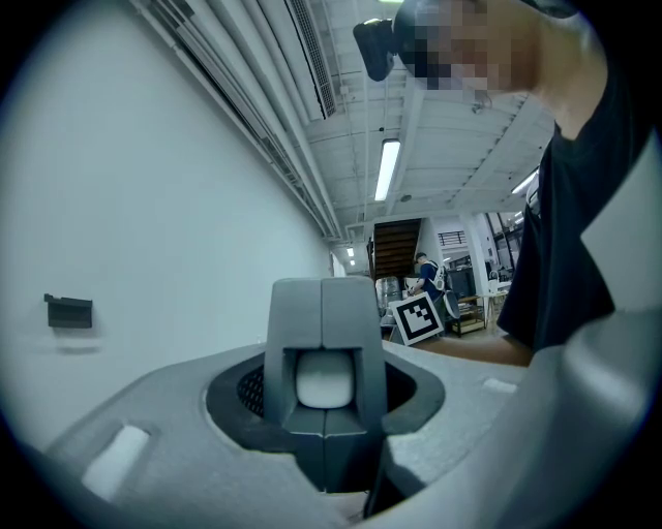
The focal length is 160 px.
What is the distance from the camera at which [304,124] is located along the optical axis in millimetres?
1178

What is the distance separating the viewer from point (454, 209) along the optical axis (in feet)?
10.013

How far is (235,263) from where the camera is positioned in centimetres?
104.1

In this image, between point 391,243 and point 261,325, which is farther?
point 391,243

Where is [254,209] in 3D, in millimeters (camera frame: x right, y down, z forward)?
(-661, -495, 1348)

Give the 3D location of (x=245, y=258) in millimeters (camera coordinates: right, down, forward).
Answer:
(-634, -25, 1161)

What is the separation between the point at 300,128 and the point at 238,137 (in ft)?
1.901

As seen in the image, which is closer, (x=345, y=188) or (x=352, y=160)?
(x=352, y=160)

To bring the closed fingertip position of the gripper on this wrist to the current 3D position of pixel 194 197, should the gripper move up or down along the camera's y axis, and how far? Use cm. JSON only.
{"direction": "up", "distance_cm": 43.5}

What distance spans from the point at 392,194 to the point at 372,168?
68.3 centimetres

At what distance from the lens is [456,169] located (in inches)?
80.50

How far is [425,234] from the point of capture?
363.9cm

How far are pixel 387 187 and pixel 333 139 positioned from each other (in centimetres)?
102.3

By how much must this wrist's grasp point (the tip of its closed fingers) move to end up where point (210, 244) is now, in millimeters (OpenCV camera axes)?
(-722, -163, 730)

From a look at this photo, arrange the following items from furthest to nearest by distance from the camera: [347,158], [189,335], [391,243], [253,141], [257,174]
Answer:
[391,243]
[347,158]
[257,174]
[253,141]
[189,335]

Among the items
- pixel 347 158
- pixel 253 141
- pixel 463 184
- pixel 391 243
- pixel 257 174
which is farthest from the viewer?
pixel 391 243

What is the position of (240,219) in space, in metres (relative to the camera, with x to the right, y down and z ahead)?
(-0.684, -0.342, 1.144)

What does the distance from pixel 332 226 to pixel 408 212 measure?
1931mm

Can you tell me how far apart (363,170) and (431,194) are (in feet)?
6.025

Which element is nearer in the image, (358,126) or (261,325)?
(261,325)

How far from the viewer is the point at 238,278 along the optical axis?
105.0cm

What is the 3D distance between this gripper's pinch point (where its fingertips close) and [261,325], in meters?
1.323

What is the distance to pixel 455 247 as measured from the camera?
3.736 meters

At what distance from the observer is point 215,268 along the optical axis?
86.1 centimetres

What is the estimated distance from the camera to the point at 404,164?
71.90 inches

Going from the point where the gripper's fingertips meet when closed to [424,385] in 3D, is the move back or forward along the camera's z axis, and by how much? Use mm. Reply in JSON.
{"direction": "back", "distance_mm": 59}

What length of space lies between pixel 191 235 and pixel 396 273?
4.823 metres
